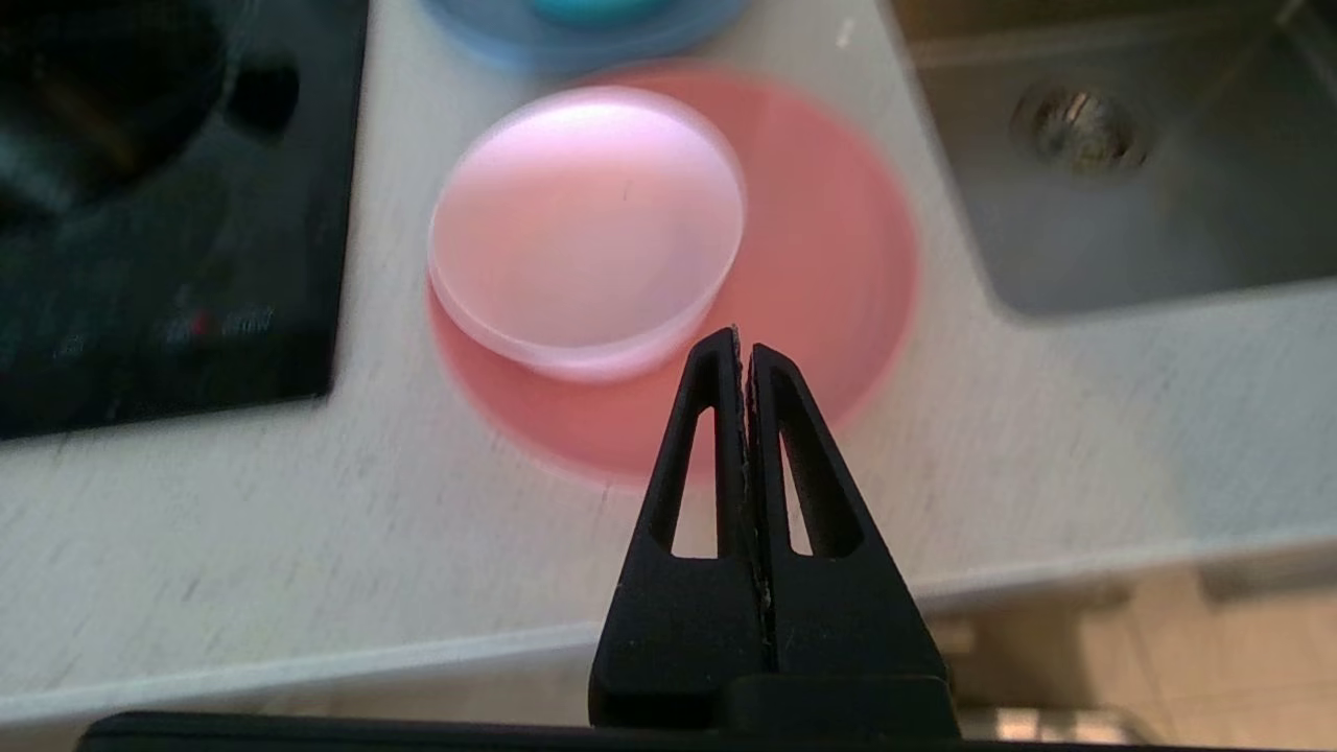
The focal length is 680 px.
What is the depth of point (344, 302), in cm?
32.8
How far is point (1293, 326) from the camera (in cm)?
29.5
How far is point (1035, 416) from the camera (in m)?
0.284
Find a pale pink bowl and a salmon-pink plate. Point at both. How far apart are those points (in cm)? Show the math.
Pale pink bowl: pixel (585, 224), depth ≈ 31.5 cm
Salmon-pink plate: pixel (825, 273), depth ≈ 29.5 cm
Difference across the image ≈ 11.0 cm
Depth difference = 31.5 - 29.5 = 2.0 cm
Distance = sqrt(difference across the image^2 + depth difference^2) = sqrt(11.0^2 + 2.0^2) = 11.2 cm
